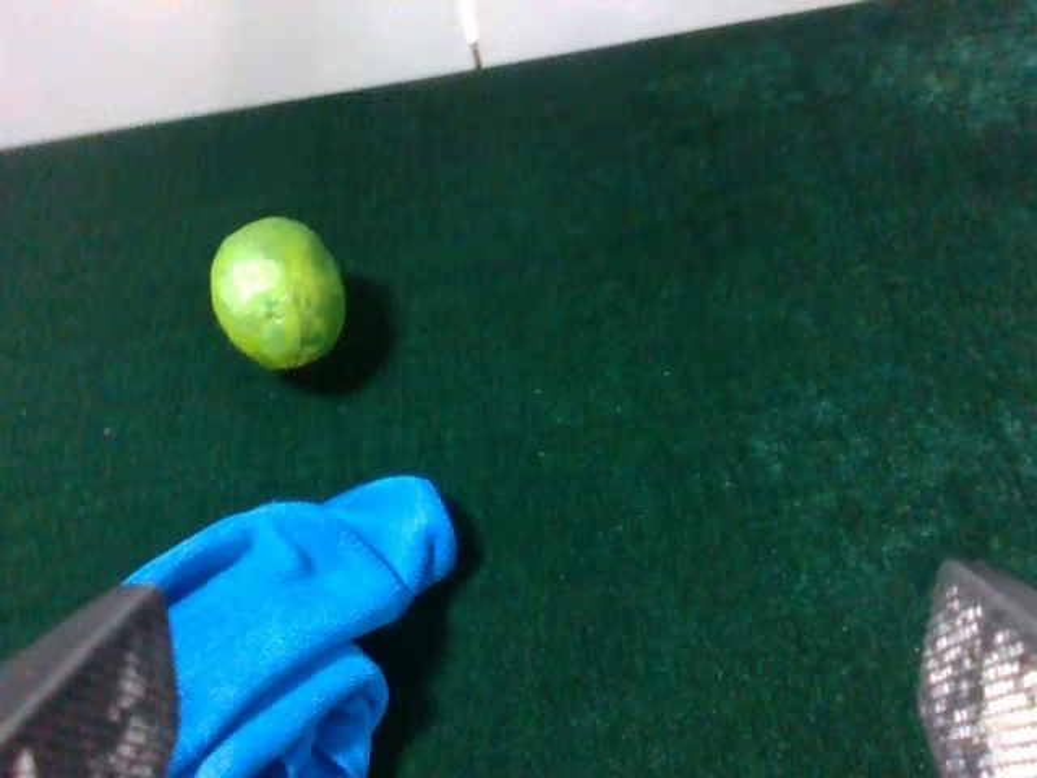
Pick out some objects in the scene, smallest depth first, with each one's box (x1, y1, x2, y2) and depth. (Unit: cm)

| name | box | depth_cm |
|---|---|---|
| blue cloth | [126, 477, 457, 778] | 38.3 |
| green lime | [211, 217, 347, 370] | 47.4 |

